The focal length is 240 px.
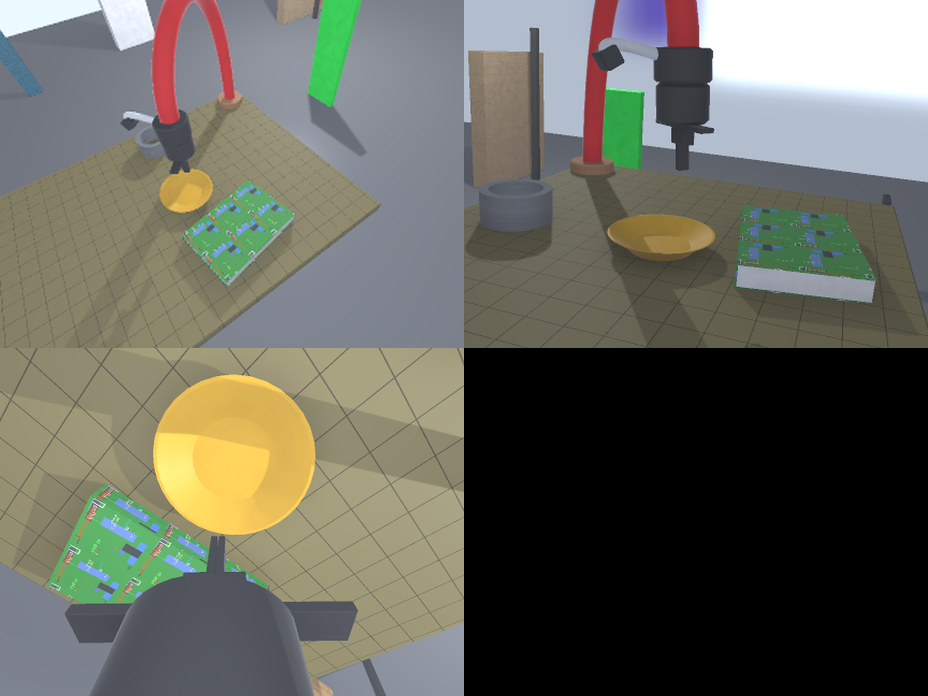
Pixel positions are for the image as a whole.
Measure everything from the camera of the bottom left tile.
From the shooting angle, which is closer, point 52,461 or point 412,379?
point 412,379

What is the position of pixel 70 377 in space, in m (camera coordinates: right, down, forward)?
(-0.136, -0.122, 0.205)

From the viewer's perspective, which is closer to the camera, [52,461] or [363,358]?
[363,358]

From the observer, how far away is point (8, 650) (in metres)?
1.972

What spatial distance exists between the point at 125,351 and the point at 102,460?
0.325ft

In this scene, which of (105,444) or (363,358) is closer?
(363,358)

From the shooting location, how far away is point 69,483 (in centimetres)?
25.6

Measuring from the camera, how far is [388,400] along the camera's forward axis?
0.663 feet

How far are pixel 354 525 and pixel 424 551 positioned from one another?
9.3 centimetres

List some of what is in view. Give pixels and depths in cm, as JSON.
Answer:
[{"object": "book", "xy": [126, 552], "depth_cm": 26.3}, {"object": "plate", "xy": [234, 454], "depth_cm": 22.8}]

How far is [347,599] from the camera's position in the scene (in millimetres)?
324

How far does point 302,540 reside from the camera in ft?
0.914

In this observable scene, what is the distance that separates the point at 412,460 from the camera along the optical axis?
22.6 cm

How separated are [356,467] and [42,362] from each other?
290 millimetres

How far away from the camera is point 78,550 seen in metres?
0.265

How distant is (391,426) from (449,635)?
2091 millimetres

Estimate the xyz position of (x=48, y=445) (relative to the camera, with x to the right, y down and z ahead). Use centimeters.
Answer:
(-17.9, -7.5, 23.6)

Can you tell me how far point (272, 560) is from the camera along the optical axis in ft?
0.971
